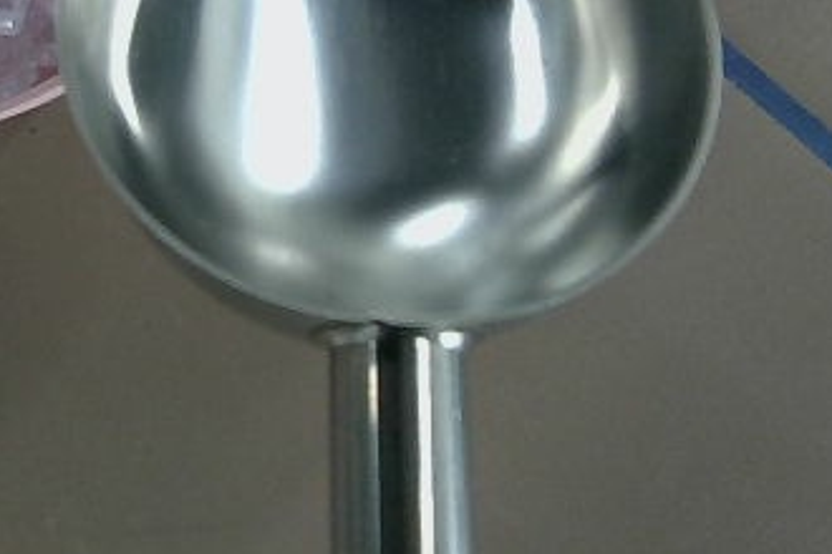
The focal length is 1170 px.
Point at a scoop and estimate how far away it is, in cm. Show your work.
Location: (389, 28)
Edges: (145, 222), (709, 3)
Span in pixels = sqrt((709 - 145)**2 + (222 - 3)**2) = 605 px
Real span ~ 9.2 cm
Distance = focal length * real span / span in pixels = 1170 * 9.2 / 605 = 17.8 cm
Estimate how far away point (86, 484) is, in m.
0.362
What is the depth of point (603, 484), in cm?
36.9
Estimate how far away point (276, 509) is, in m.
0.364
